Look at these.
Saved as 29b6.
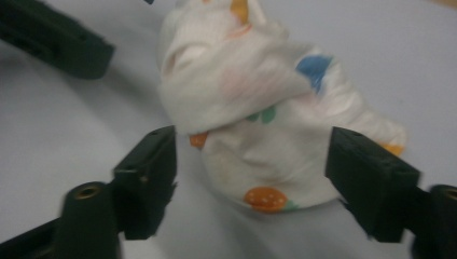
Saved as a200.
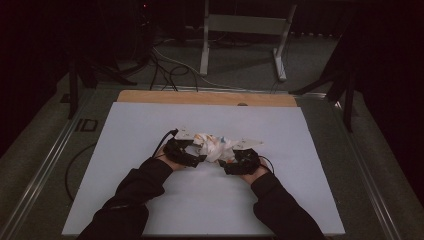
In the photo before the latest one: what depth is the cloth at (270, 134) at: Approx. 12 centimetres.
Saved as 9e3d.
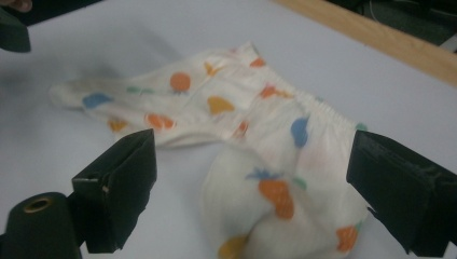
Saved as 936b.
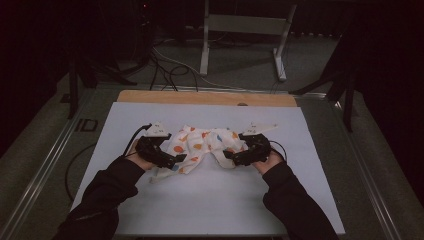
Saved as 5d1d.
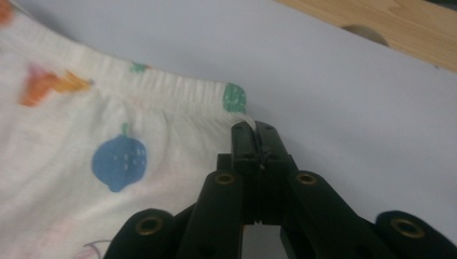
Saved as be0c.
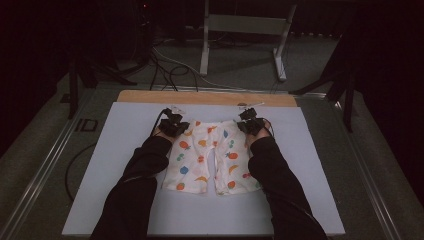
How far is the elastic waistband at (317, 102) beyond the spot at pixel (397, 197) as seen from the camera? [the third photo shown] Approx. 18 centimetres.
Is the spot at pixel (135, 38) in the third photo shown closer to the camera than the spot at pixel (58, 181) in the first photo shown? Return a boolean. False
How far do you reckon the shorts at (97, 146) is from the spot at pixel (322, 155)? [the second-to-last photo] Approx. 12 centimetres.
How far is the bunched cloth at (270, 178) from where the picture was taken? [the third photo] Approx. 16 centimetres.
